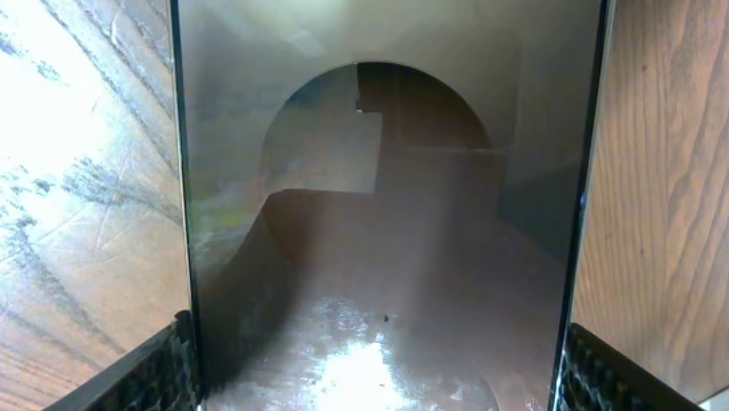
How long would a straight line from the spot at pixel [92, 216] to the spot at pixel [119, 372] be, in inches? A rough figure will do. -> Looks like 3 inches.
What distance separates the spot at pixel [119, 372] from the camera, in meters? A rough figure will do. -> It's 0.08 meters away.
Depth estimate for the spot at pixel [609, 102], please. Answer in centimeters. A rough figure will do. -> 17 centimeters, roughly.
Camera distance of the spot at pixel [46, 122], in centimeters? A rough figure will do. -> I'd estimate 12 centimeters.
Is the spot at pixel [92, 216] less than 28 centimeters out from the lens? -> yes
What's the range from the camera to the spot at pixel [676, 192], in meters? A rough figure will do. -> 0.22 meters, roughly.
